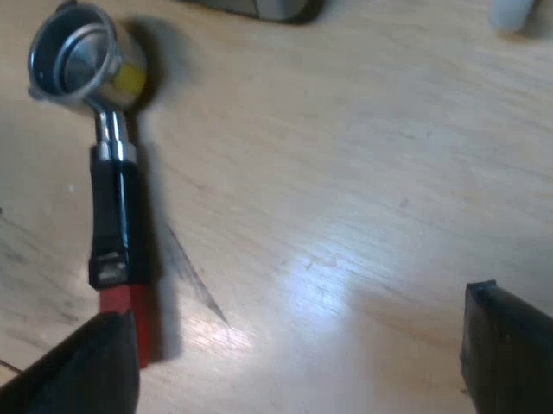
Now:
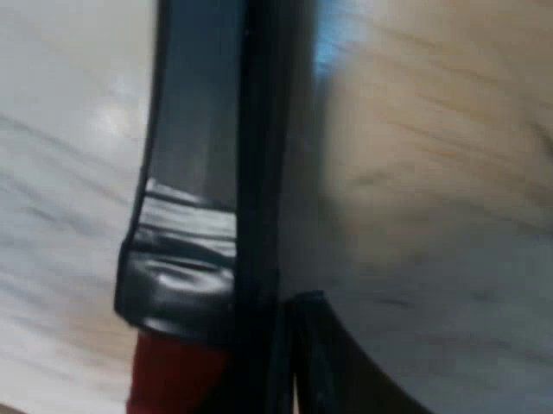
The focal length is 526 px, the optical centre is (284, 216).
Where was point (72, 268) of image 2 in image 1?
[14, 277]
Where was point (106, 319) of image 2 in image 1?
[22, 299]
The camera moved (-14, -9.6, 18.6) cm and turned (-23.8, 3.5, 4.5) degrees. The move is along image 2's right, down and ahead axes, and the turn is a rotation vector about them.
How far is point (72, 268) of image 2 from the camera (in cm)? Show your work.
Match in image 1: (14, 277)
Lens distortion: small
Corrected for the turn = (14, 277) rotated by (23.8, -3.5, -4.5) degrees = (-41, 76)
Disparity in y = 76 - 268 = -192 px
Pixels from centre = 76 - 216 = -140 px
Depth = (focal length × move down - pixels from centre × move ahead) / disparity = (526 × (-9.6) - (-140) × 18.6) / (-192) = (-5049.6 - (-2604)) / (-192) = -2445.6 / (-192) = 12.7 cm
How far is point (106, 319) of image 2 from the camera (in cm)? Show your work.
Match in image 1: (22, 299)
Lens distortion: small
Corrected for the turn = (22, 299) rotated by (23.8, -3.5, -4.5) degrees = (-25, 99)
Disparity in y = 99 - 319 = -220 px
Pixels from centre = 99 - 216 = -117 px
Depth = (focal length × move down - pixels from centre × move ahead) / disparity = (526 × (-9.6) - (-117) × 18.6) / (-220) = (-5049.6 - (-2176.2)) / (-220) = -2873.4 / (-220) = 13.1 cm
